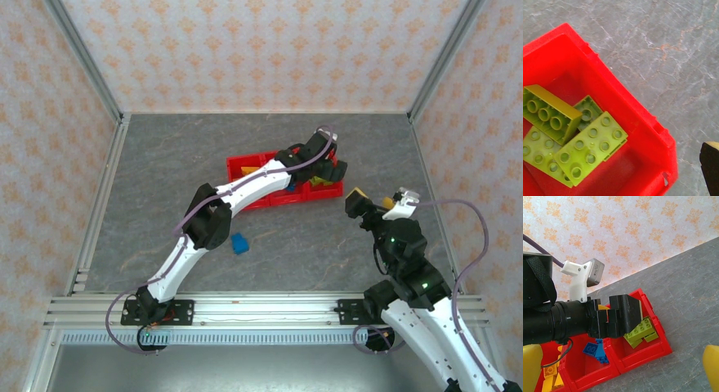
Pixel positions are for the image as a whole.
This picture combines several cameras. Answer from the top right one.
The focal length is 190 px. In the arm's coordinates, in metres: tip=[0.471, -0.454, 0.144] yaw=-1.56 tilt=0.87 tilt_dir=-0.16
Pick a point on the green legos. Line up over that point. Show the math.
Green legos: at (575, 139)
Going straight down, the gripper lands at: (592, 156)
Gap right in the image ≈ -0.015 m
Gap up in the image ≈ 0.014 m
Image right, in the arm's axes = (cos(yaw), sin(yaw)) = (cos(-1.56), sin(-1.56)) = (0.011, -1.000)
Image up, in the arm's axes = (-sin(yaw), cos(yaw)) = (1.000, 0.011)
Move = gap right × image right + gap up × image up = -0.015 × (0.011, -1.000) + 0.014 × (1.000, 0.011) = (0.014, 0.015) m
Target = tip + move = (0.471, -0.454) + (0.014, 0.015) = (0.485, -0.439) m
Length of the move = √(0.014² + 0.015²) = 0.021 m
Lined up already (within 0.02 m)? 0.021 ≥ 0.02, so no
